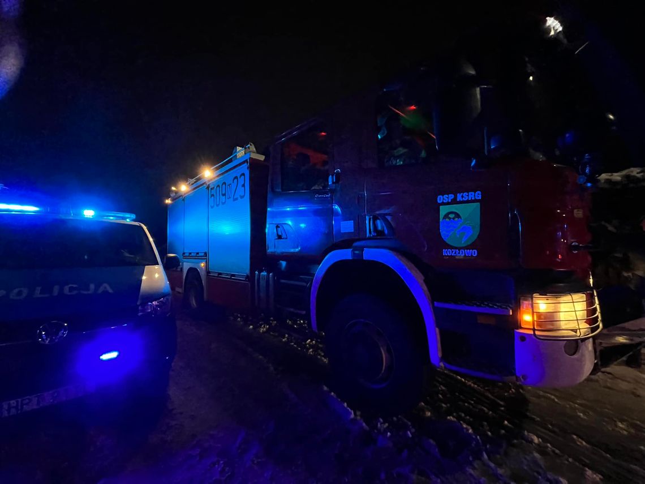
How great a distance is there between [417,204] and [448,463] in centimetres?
191

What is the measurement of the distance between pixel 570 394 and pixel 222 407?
3.33 metres

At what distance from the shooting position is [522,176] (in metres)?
2.17

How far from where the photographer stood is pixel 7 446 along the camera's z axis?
2488 millimetres

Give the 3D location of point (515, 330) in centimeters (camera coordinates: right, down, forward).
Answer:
(128, 58, 212)

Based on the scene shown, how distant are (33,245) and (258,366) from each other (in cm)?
263

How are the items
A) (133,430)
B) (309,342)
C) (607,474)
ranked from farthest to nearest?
(309,342) → (133,430) → (607,474)

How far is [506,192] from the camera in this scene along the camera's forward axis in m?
2.21

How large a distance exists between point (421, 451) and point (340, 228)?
6.68ft

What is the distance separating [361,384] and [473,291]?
139 cm

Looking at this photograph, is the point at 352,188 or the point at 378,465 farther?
the point at 352,188

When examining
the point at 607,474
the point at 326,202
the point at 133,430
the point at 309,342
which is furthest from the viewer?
the point at 309,342

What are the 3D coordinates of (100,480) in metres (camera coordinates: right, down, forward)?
(-1.47, 1.58, 2.13)

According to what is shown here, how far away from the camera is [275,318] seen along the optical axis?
460 centimetres

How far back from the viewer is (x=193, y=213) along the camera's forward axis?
7277 millimetres

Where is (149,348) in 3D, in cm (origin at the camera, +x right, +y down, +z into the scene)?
(-159, 98, 296)

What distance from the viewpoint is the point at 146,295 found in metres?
3.03

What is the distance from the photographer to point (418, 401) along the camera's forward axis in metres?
2.71

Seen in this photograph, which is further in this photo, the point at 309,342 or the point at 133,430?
the point at 309,342

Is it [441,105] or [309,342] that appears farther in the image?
[309,342]

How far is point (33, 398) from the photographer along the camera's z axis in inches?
92.1

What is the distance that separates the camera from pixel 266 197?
4840 millimetres

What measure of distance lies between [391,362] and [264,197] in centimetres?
311
